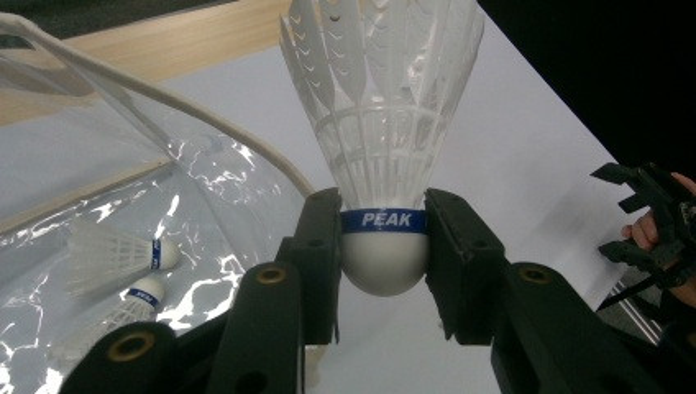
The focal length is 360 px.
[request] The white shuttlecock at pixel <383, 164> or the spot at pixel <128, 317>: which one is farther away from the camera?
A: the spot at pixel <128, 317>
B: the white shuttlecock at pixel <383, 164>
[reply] A
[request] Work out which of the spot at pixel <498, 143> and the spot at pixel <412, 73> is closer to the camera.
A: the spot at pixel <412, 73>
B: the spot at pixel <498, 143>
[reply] A
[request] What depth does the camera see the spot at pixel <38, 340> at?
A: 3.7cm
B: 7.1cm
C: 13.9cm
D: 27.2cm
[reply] D
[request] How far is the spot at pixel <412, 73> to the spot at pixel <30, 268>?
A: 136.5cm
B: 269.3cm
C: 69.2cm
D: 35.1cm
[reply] D
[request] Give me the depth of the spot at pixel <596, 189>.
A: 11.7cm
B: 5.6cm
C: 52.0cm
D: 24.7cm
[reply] C
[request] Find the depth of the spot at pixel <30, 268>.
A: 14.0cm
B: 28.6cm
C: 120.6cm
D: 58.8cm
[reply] B
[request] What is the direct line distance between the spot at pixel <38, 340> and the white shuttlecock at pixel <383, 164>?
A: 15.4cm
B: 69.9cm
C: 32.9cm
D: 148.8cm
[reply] C
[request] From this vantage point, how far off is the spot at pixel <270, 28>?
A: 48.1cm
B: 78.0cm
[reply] A
